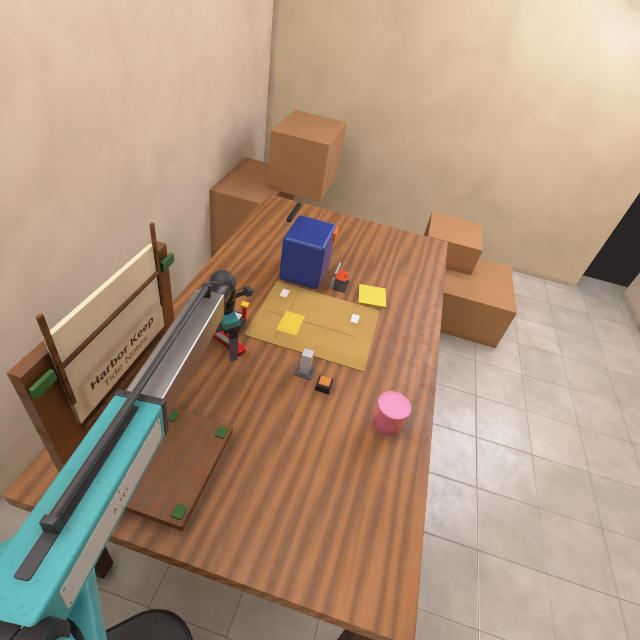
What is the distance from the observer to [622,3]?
2.441 m

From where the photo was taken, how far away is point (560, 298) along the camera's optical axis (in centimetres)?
343.1

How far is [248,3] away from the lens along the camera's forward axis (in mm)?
2548

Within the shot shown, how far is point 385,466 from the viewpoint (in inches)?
49.69

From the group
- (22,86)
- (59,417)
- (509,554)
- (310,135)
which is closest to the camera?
(59,417)

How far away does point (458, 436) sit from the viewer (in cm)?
228.7

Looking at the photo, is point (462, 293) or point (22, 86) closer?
point (22, 86)

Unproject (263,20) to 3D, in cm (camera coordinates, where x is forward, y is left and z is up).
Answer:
(281.6, 37.3, 197.9)

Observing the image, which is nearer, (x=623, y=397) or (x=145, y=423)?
(x=145, y=423)

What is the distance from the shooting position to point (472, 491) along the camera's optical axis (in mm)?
2060

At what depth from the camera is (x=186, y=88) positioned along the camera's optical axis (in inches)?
85.38

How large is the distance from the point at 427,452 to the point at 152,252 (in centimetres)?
98.2

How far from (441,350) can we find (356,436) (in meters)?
1.603

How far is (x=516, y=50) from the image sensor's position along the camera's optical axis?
270.1 cm

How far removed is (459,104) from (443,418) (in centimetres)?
215.6

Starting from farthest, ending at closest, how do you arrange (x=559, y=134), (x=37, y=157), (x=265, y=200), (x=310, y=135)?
(x=559, y=134), (x=310, y=135), (x=265, y=200), (x=37, y=157)

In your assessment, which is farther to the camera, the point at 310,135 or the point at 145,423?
the point at 310,135

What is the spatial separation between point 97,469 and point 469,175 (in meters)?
3.263

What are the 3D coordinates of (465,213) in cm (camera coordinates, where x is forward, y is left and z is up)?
(343.7, -117.4, 85.9)

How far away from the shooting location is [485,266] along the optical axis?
9.855 feet

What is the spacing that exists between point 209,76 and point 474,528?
2.670 m

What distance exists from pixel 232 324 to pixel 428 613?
137.1 centimetres

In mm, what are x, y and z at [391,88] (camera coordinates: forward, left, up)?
(3020, -507, 1640)
